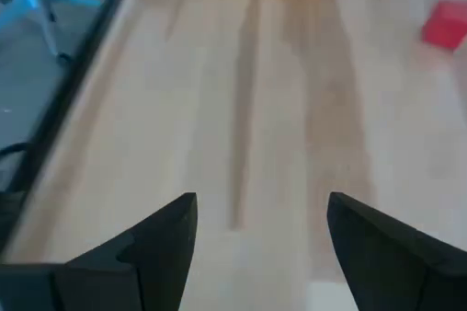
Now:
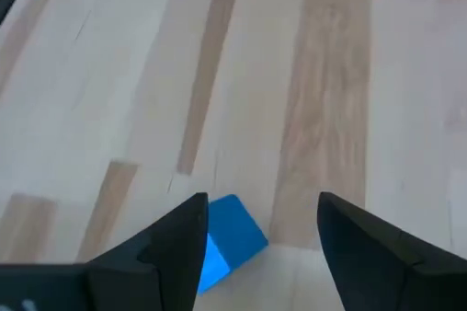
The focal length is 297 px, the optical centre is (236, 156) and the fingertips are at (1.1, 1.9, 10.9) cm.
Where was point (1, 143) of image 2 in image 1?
[82, 214]
